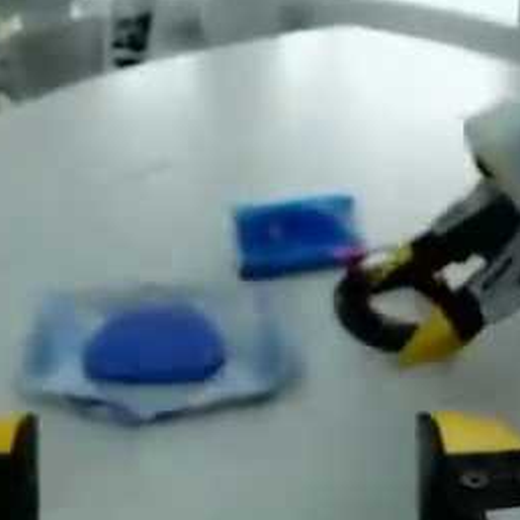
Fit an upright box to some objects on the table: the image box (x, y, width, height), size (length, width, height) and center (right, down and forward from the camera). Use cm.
1. blue tissue packet: [18, 283, 281, 142], [20.5, 11.8, 2.4], [-8.0, 6.9, 31.9] cm

